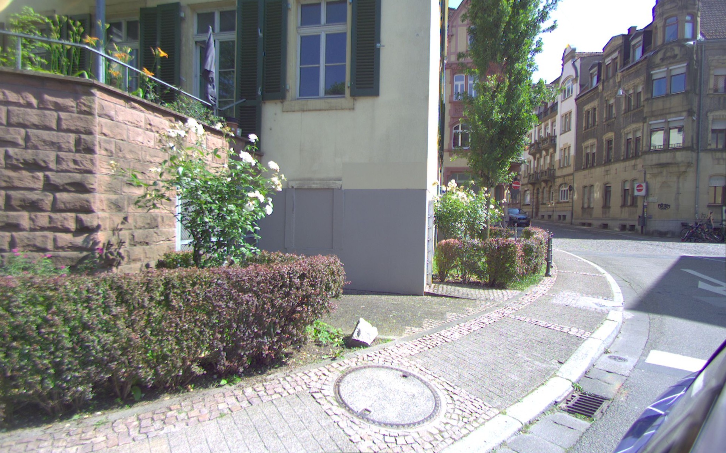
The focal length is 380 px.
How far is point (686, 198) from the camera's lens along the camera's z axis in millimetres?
24068

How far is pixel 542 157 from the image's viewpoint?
146 feet

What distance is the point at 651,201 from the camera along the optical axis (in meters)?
25.5

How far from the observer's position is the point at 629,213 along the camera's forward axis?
28055 millimetres

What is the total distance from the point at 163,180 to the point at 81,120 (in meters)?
0.95

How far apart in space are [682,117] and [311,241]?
28055 mm

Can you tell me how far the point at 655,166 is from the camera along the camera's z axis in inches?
976

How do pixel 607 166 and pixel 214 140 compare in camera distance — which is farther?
pixel 607 166

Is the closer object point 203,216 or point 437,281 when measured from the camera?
point 203,216

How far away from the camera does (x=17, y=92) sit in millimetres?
3347

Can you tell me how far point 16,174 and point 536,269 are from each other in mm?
8398

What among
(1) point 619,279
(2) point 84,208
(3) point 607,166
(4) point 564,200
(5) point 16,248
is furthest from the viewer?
(4) point 564,200

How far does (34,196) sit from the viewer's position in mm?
3418

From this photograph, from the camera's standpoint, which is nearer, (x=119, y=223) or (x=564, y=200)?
(x=119, y=223)

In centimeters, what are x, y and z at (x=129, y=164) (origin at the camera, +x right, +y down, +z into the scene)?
(-242, -60, 398)

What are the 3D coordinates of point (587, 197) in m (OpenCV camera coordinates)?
(20.85, -2.18, 34.21)

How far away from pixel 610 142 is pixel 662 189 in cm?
747

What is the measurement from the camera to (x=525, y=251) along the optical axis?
717 cm

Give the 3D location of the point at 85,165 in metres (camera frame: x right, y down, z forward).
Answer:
(-2.61, -0.52, 3.60)

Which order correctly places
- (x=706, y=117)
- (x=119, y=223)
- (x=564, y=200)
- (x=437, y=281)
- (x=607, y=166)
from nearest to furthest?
(x=119, y=223), (x=437, y=281), (x=706, y=117), (x=607, y=166), (x=564, y=200)

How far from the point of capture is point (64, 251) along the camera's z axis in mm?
3530

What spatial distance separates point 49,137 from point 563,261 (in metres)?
11.8

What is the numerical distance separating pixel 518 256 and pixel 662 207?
81.4 ft
